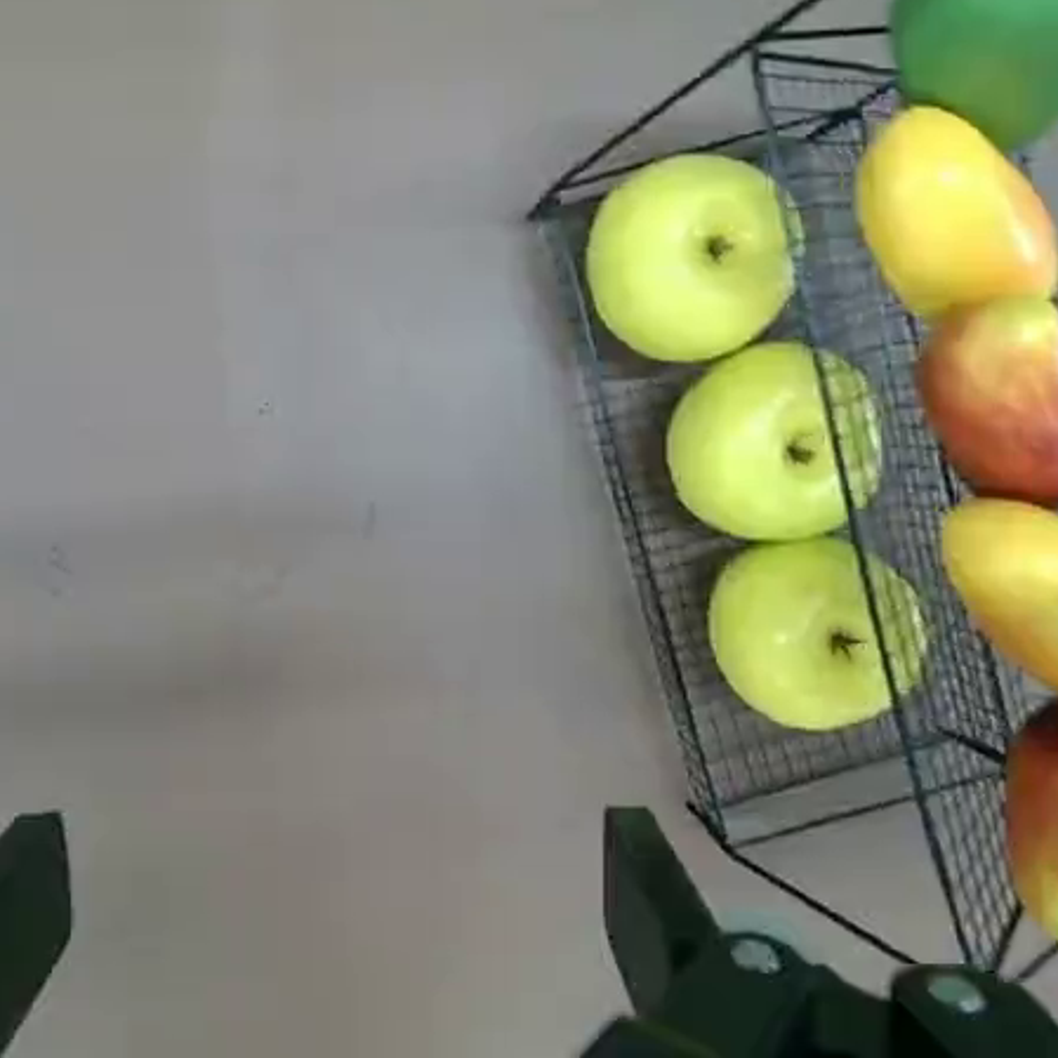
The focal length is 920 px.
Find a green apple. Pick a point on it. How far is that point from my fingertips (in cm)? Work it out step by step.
Where the fingertips would meet: at (344, 816), depth: about 15.6 cm
Green apple: at (792, 620), depth: about 48.7 cm
Ahead = object depth - fingertip depth = 48.7 - 15.6 = 33.1 cm
Right of the fingertips: about 22.2 cm
Down from the fingertips: about 1.2 cm
Straight-line distance = sqrt(ahead^2 + right^2 + down^2) = sqrt(33.1^2 + 22.2^2 + 1.2^2) = 39.9 cm
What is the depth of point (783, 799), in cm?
58.3
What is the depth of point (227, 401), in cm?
56.5
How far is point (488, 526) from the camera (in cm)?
57.3
